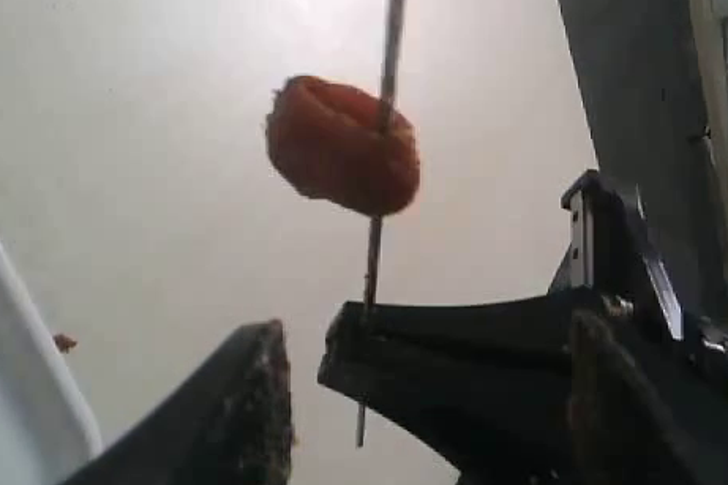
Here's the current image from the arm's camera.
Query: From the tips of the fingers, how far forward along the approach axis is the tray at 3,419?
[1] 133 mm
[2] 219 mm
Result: [1] 133 mm
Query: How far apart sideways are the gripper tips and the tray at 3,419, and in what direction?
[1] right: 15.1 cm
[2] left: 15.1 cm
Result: [2] left: 15.1 cm
